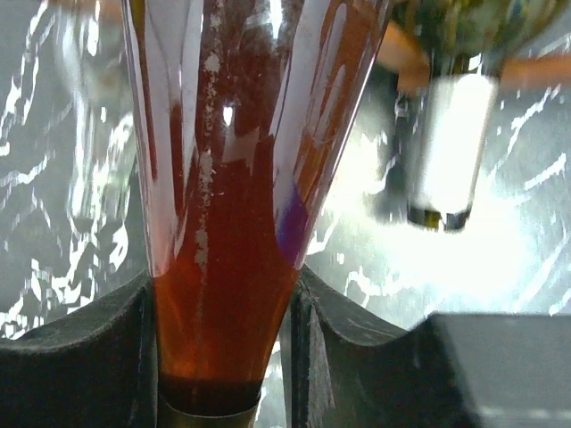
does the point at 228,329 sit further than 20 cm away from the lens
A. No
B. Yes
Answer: A
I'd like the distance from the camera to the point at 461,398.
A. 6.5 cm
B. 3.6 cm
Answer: B
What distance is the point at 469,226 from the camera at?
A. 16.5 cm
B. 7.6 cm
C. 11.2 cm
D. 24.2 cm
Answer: D
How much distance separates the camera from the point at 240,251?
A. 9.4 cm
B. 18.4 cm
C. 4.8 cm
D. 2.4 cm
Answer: A
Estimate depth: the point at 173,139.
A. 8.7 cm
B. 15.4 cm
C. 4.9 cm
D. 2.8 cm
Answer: A
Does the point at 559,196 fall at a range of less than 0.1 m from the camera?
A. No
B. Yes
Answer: A
